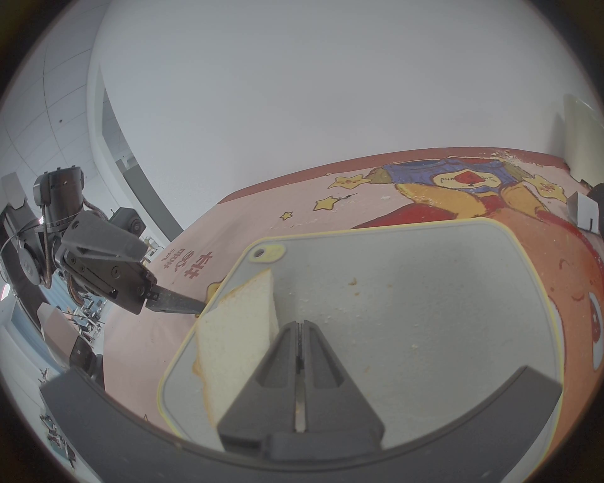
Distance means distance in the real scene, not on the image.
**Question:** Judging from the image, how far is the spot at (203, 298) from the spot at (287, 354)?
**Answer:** 5.4 inches

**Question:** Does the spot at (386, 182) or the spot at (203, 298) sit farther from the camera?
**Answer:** The spot at (386, 182)

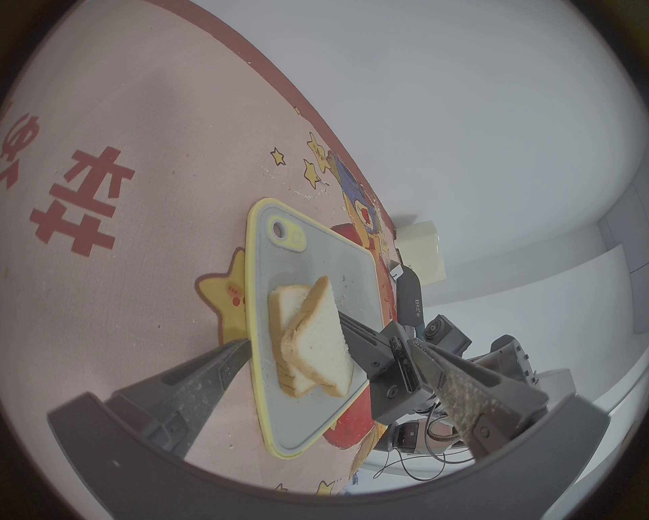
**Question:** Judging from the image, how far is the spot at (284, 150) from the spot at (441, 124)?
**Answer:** 15.7 inches

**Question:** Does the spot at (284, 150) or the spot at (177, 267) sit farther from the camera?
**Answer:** The spot at (284, 150)

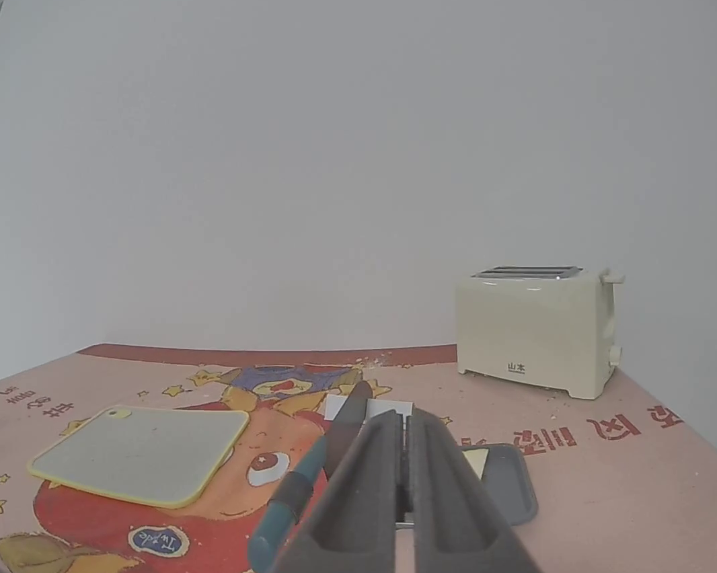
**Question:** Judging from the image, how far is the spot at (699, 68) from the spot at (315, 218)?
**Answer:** 37.2 inches

